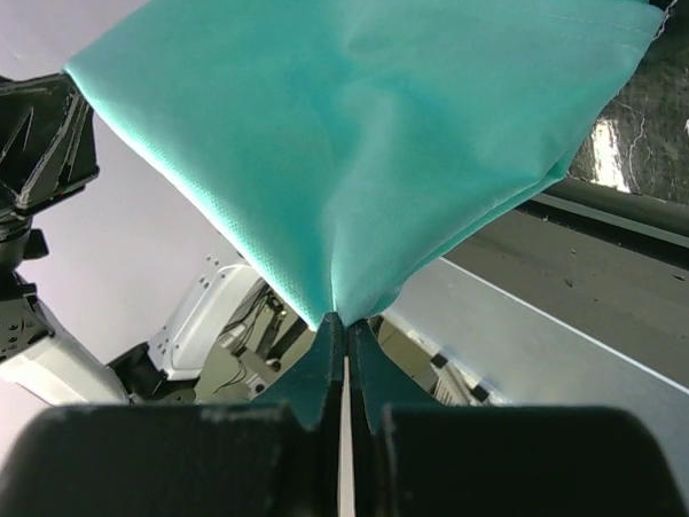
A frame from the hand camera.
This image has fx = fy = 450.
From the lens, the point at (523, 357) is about 0.512 m away.
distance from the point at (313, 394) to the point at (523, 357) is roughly 0.491 m
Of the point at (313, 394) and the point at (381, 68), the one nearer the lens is the point at (313, 394).
